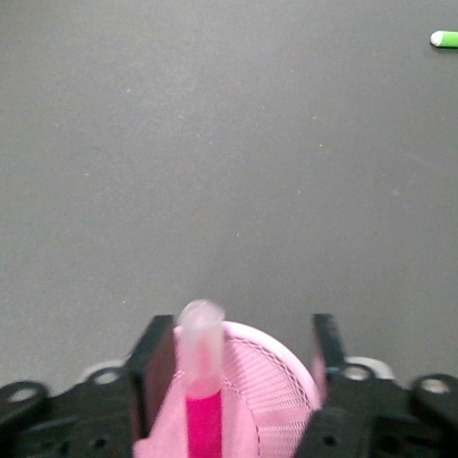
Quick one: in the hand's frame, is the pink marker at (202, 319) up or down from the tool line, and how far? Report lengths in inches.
0.4 up

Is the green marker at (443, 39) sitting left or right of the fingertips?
right

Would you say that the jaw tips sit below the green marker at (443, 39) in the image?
yes

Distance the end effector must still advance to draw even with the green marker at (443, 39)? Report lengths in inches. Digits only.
12.5

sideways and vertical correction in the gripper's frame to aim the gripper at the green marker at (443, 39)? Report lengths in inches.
7.6 right / 7.7 up

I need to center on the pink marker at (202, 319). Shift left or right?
left

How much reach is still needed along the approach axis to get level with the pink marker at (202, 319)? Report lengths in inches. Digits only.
0.4

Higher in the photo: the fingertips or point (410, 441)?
the fingertips

